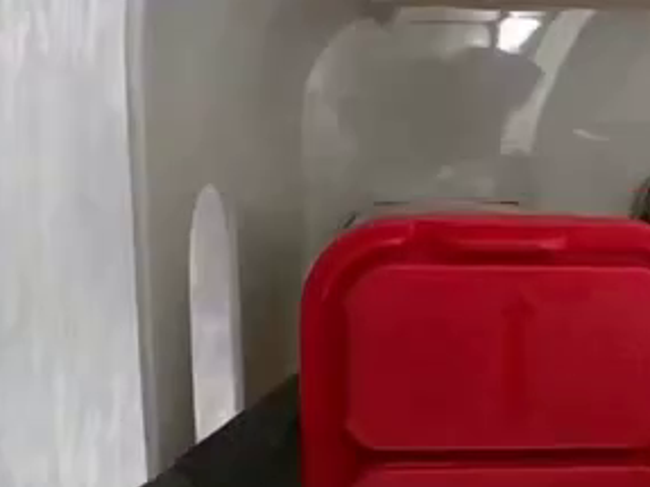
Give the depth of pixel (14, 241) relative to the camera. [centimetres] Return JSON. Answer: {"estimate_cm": 17.1}
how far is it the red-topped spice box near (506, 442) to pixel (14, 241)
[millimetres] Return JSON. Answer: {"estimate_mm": 131}
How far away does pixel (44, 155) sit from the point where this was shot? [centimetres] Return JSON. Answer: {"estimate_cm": 16.8}
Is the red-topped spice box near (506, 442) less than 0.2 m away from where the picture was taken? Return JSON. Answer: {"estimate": true}
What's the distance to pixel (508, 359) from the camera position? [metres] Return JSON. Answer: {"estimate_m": 0.074}
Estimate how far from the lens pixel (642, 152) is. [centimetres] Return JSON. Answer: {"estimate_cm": 15.4}
